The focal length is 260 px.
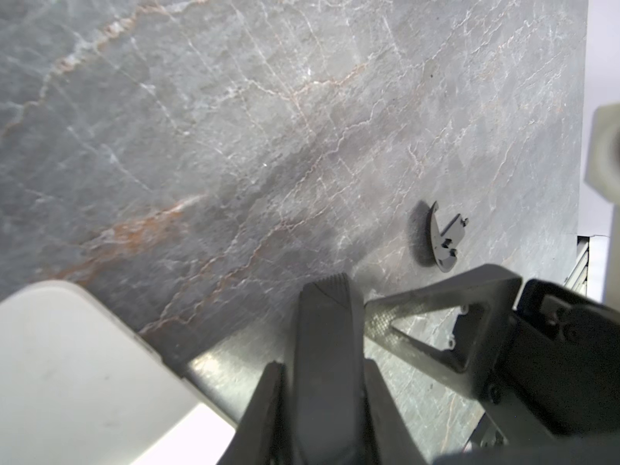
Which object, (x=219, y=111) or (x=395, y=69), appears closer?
(x=219, y=111)

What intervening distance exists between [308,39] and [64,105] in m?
0.094

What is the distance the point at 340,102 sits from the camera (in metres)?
0.130

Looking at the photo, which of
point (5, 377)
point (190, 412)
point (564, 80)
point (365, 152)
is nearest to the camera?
point (5, 377)

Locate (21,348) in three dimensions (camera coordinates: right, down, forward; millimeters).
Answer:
(-76, 29, 70)

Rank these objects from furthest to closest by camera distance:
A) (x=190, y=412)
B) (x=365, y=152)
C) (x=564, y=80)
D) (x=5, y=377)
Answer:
(x=564, y=80), (x=365, y=152), (x=190, y=412), (x=5, y=377)

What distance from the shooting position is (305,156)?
0.403 ft

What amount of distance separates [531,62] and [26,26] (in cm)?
35.0

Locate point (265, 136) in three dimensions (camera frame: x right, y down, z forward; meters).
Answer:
(-0.019, -0.038, 0.111)

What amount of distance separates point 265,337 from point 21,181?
0.098m

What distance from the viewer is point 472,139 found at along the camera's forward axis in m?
0.201

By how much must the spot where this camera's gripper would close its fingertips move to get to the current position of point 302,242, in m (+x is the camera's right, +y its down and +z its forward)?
(-0.004, -0.045, 0.032)

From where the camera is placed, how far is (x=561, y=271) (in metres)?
0.382

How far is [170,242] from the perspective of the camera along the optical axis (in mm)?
97

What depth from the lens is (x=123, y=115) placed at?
0.084 metres

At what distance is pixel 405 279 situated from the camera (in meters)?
0.176

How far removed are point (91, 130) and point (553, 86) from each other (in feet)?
1.341

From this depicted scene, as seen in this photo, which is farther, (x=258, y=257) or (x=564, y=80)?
(x=564, y=80)

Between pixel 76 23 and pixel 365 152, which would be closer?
pixel 76 23

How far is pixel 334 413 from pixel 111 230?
0.085m

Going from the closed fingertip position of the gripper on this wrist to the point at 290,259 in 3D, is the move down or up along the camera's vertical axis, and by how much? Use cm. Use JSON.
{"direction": "up", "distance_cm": 3.7}

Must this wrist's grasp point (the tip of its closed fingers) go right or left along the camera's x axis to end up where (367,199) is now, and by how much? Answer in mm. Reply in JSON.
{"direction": "right", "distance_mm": 32}

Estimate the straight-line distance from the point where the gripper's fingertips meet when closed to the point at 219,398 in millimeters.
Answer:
48

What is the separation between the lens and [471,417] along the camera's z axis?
0.261m

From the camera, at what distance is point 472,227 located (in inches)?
8.57

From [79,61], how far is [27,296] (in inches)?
2.52

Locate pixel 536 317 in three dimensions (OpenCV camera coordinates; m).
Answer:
(0.102, 0.036, 0.117)
